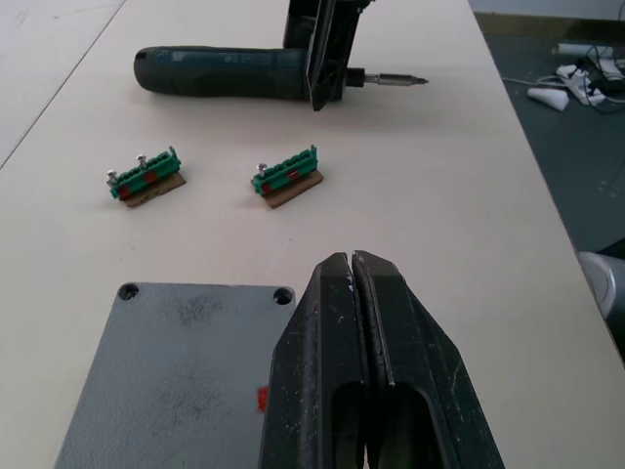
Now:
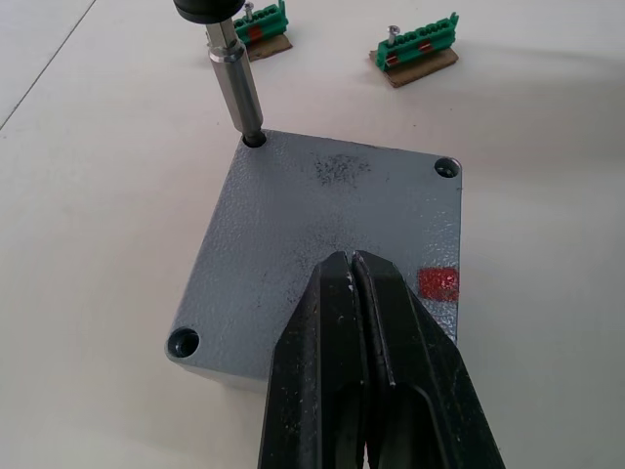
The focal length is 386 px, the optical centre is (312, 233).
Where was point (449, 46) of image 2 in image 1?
[315, 169]
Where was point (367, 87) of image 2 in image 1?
[250, 211]
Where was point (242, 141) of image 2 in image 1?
[118, 295]
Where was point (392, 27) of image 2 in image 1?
[260, 165]
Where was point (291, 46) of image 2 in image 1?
[185, 182]
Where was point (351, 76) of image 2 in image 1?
[236, 203]
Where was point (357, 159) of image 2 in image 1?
[212, 299]
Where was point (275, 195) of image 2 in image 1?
[144, 341]
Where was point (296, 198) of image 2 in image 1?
[161, 341]
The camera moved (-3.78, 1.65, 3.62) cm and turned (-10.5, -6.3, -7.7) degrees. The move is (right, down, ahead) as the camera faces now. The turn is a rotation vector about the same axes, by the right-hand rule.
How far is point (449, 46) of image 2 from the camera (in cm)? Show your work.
In image 1: (315, 169)
Lens distortion: small
Without the rotation = (315, 169) rotated by (10.5, 6.3, 7.7) degrees = (373, 96)
Shift in x = 373 - 449 = -76 px
Pixels from centre = 373 - 312 = 61 px
Depth = (focal length * move right - pixels from centre * move ahead) / shift = (386 * (-3.78) - 61 * 3.62) / (-76) = (-1459.08 - 220.82) / (-76) = -1679.9 / (-76) = 22.1 cm
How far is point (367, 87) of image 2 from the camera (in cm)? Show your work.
In image 1: (250, 211)
Lens distortion: small
Without the rotation = (250, 211) rotated by (10.5, 6.3, 7.7) degrees = (300, 134)
Shift in x = 300 - 367 = -67 px
Pixels from centre = 300 - 312 = -12 px
Depth = (focal length * move right - pixels from centre * move ahead) / shift = (386 * (-3.78) - (-12) * 3.62) / (-67) = (-1459.08 - (-43.44)) / (-67) = -1415.64 / (-67) = 21.1 cm
